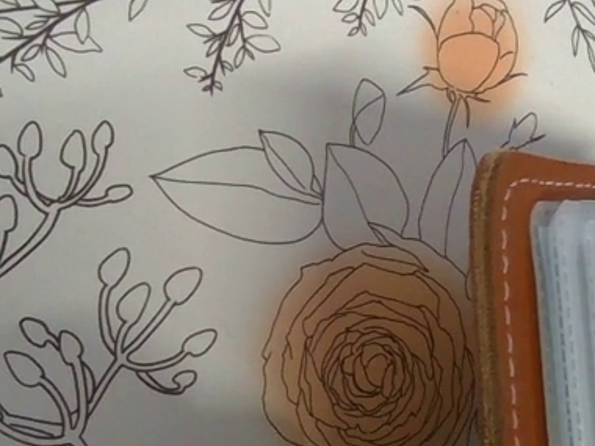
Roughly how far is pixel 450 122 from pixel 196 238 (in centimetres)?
4.7

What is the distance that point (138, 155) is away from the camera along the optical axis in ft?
0.309

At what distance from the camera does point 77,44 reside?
0.303ft

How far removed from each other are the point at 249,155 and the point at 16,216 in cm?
3.3

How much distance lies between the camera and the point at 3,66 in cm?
8.9

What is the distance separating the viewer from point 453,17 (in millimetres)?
116

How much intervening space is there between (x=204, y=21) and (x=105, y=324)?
0.149 feet

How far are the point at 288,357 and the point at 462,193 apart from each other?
0.041 meters

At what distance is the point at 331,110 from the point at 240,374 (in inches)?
1.67

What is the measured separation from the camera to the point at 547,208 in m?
0.079

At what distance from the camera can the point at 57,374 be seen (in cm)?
8.7

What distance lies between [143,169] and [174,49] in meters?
0.018

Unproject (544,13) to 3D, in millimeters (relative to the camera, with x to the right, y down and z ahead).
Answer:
(44, -37, 124)

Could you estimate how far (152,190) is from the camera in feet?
0.310

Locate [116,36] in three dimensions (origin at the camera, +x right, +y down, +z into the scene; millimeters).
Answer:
(-25, -25, 95)

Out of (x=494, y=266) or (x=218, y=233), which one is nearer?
(x=494, y=266)

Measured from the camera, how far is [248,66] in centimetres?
10.1

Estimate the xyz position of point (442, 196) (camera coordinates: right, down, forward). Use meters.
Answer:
(0.024, -0.004, 0.112)

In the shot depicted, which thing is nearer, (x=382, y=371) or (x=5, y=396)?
(x=5, y=396)

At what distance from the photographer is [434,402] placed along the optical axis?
108 millimetres

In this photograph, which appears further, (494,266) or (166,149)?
(166,149)
